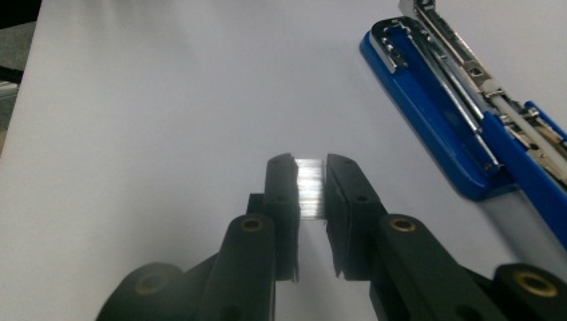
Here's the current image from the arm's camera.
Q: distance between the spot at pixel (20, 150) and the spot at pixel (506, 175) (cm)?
Approximately 26.6cm

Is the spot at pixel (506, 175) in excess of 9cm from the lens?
Yes

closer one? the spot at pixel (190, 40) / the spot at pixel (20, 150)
The spot at pixel (20, 150)

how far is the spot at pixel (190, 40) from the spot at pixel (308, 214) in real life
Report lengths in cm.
Approximately 18.5cm

